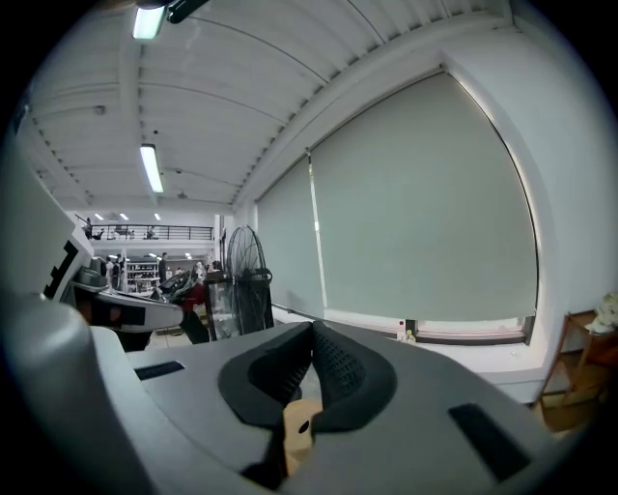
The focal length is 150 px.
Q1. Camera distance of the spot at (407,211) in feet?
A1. 3.5

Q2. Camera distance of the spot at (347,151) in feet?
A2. 5.0

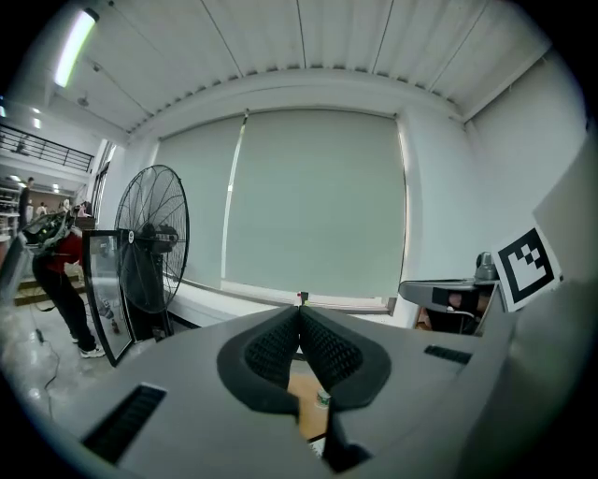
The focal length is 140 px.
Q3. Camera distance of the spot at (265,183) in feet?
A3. 4.9

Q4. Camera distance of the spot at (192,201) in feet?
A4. 5.3

